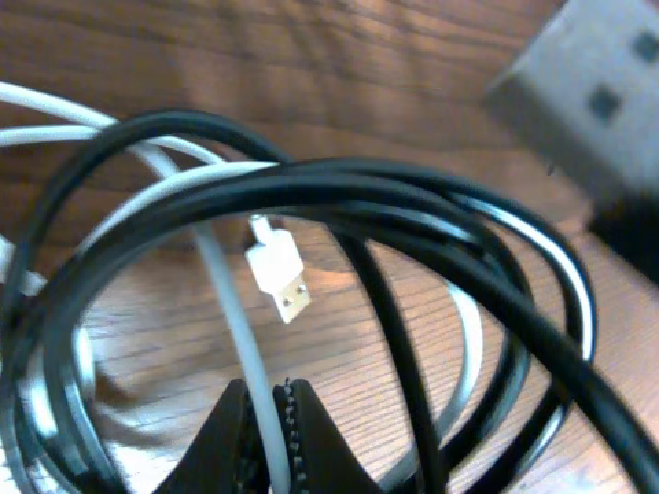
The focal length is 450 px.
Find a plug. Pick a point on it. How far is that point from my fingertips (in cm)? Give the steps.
Where the fingertips would meet: pixel (265, 405), depth ~ 9.5 cm
Plug: pixel (273, 254), depth ~ 12.6 cm
Forward = object depth - fingertip depth = 12.6 - 9.5 = 3.1 cm
Right of the fingertips ~ 0.2 cm
Down from the fingertips ~ -3.2 cm
Straight-line distance = sqrt(forward**2 + right**2 + down**2) = sqrt(3.1**2 + 0.2**2 + (-3.2)**2) = 4.5 cm
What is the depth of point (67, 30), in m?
0.09
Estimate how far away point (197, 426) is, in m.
0.14
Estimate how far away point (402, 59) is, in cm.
14.0
